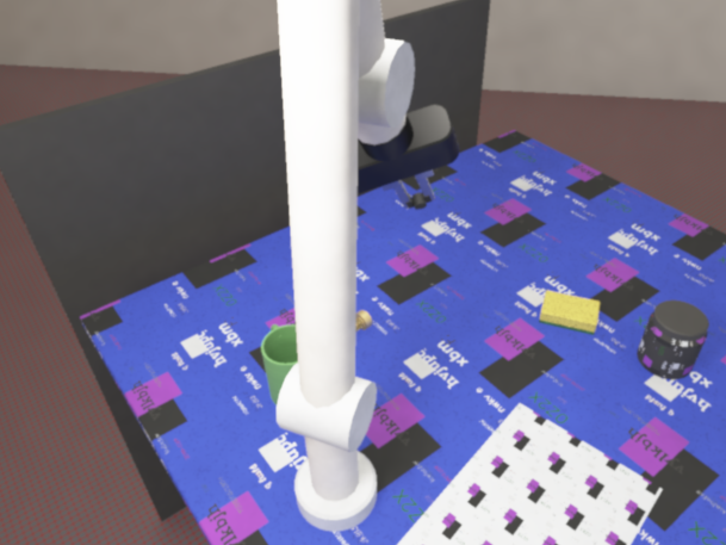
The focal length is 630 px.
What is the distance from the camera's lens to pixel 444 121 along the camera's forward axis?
0.673 m

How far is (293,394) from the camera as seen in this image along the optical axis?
663mm

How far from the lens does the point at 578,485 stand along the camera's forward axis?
80.3 centimetres

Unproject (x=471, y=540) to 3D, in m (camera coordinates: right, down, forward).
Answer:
(0.130, 0.322, 0.754)

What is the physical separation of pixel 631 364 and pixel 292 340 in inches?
20.35

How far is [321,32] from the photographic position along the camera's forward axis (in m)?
0.441

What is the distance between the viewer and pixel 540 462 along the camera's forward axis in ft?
2.729

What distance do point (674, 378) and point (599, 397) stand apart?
0.120 m

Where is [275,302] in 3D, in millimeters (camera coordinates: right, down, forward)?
(-150, 51, 1088)

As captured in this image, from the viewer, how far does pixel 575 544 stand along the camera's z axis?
2.447 feet

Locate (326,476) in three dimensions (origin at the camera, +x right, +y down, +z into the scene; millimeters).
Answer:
(-42, 235, 729)

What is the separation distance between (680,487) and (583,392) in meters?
0.175

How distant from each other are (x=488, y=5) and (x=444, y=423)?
1028mm

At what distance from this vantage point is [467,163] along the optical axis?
4.667 ft

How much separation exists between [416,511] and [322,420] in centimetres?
22.6

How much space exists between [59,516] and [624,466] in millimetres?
1531

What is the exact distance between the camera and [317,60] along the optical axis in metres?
0.452

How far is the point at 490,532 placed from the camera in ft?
2.497
